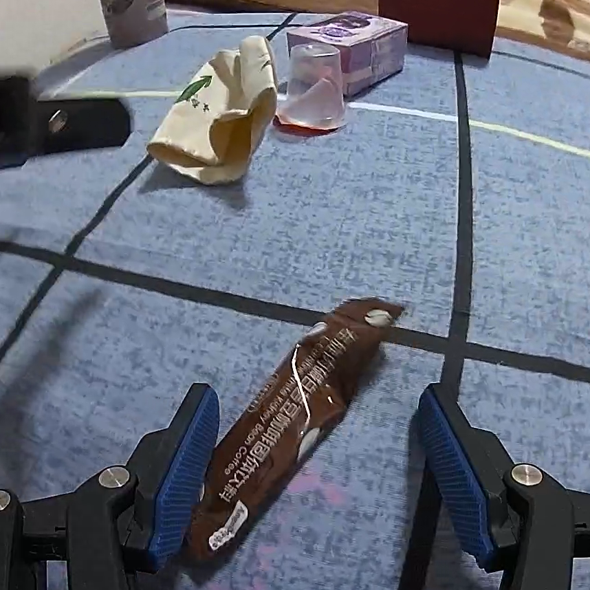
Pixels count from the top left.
Question: the brown coffee sachet how wide
[meters] Use a full sentence.
Answer: From the image, the width of the brown coffee sachet is estimated at 0.02 meters.

Question: Tell me the distance from the camera to the red box. [meters] Use a full sentence.
Answer: From the lens, the red box is about 0.27 meters away.

Question: Quick one: depth of the brown coffee sachet in meters? Use a full sentence.
Answer: In camera coordinates, the brown coffee sachet has a depth of 0.11 meters.

